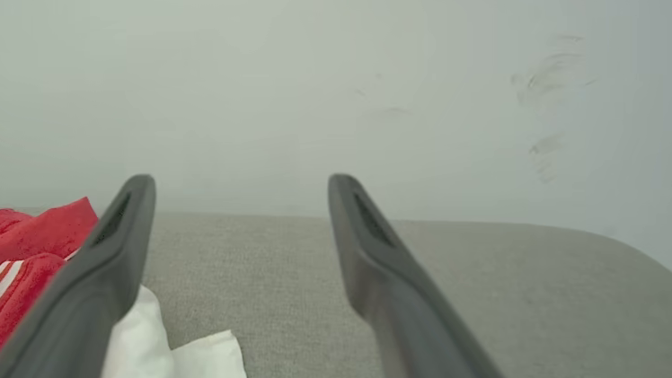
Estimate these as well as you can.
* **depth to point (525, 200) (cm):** 71
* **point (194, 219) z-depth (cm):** 47
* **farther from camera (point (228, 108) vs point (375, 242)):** point (228, 108)
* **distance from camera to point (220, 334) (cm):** 29
